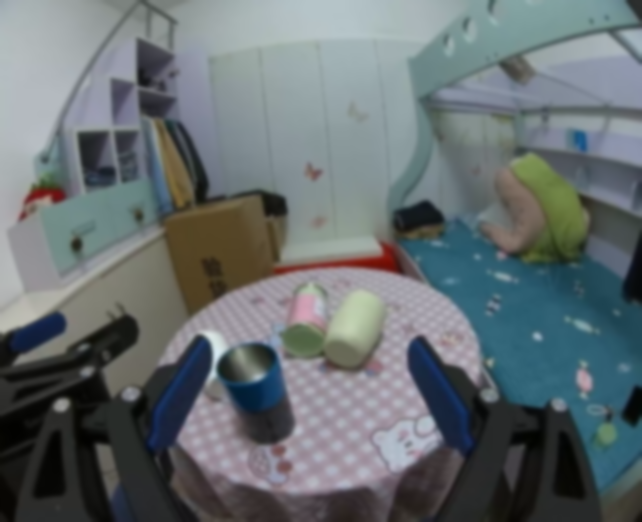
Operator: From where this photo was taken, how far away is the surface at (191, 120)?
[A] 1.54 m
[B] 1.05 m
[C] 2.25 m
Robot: [A] 1.54 m
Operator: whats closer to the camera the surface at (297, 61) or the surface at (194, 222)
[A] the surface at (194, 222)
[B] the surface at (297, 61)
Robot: [A] the surface at (194, 222)
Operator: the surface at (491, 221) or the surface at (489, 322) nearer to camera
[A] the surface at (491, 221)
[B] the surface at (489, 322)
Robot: [B] the surface at (489, 322)
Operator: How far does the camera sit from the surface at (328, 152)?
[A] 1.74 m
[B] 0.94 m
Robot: [A] 1.74 m
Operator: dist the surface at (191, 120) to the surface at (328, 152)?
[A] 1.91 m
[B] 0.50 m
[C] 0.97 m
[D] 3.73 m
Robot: [C] 0.97 m
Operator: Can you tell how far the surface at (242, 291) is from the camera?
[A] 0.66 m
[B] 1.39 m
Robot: [A] 0.66 m
